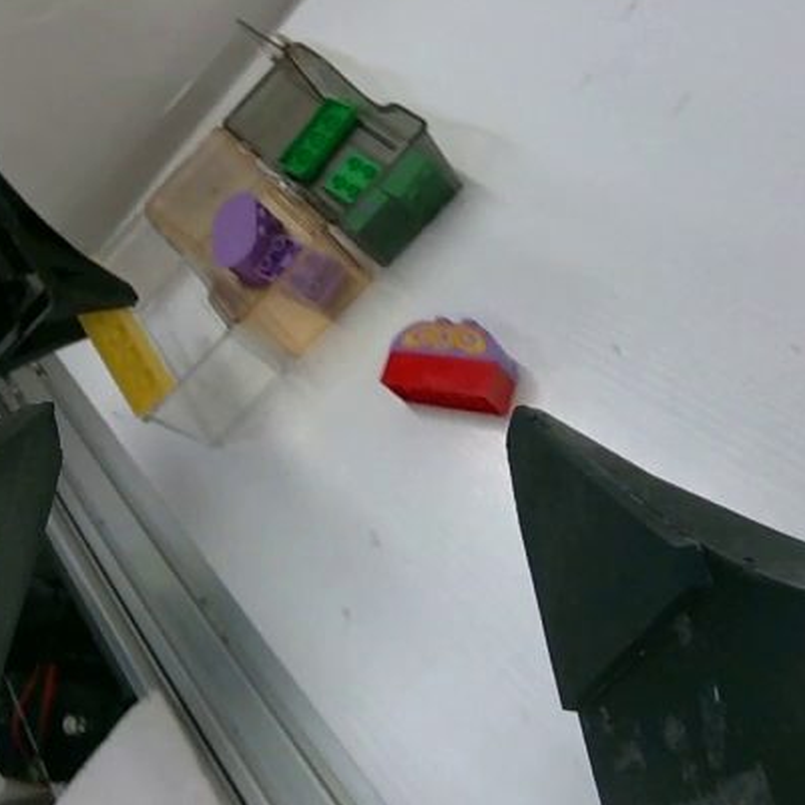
Question: gap between jaw tips and the green brick located at <304, 159> in millimeters?
Answer: 447

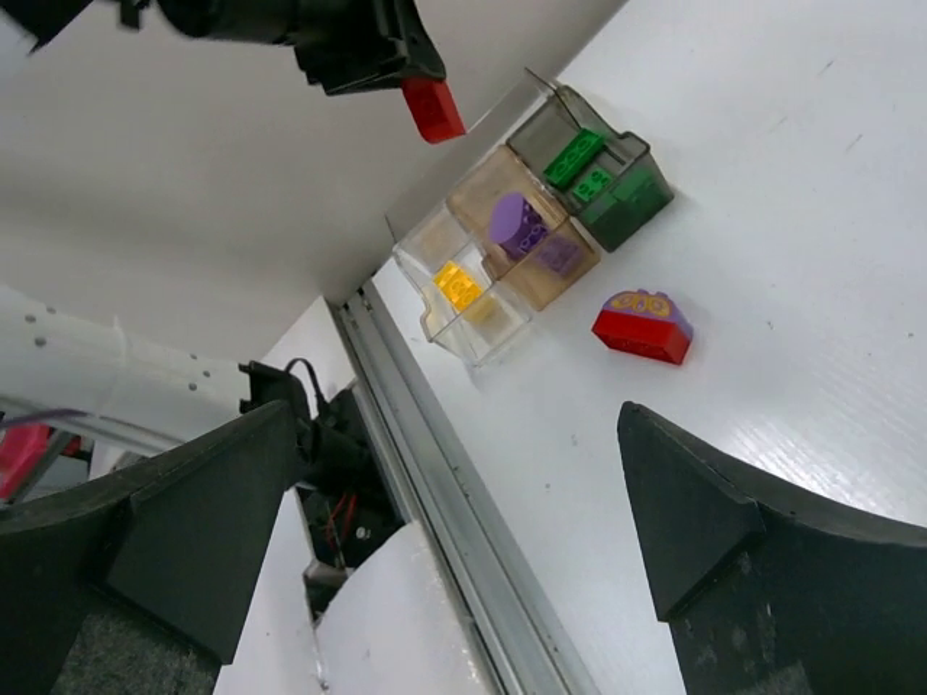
Question: gap between jaw tips and the red lego located at <639, 322> in millimeters?
Answer: 290

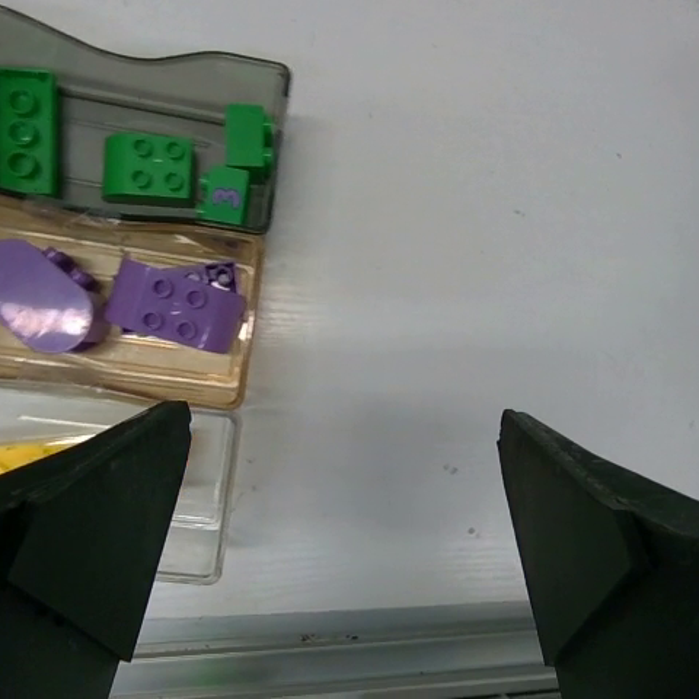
Question: gap between jaw tips and the green brick located at <149, 166> in millimeters?
Answer: 211

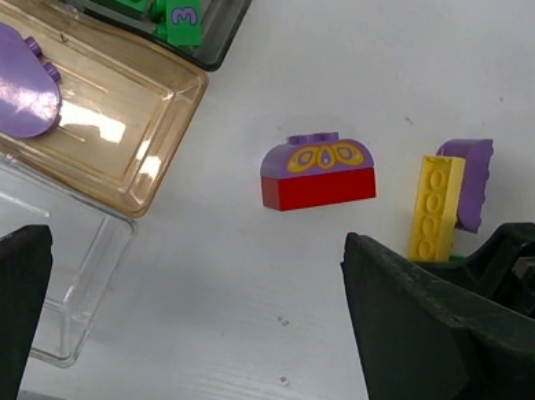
Question: gap between jaw tips and the purple lego located at <477, 151> in millimeters?
Answer: 272

